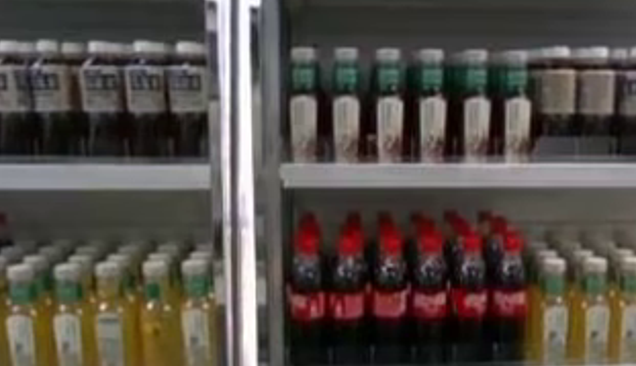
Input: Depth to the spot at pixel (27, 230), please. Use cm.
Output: 148.1 cm
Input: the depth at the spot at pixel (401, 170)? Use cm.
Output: 113.5 cm
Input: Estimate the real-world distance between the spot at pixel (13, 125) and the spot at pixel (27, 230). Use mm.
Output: 363 mm
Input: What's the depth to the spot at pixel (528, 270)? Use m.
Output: 1.203 m
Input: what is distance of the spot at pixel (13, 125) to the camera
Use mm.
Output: 1192 mm
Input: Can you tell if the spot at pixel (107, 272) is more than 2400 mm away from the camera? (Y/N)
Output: N
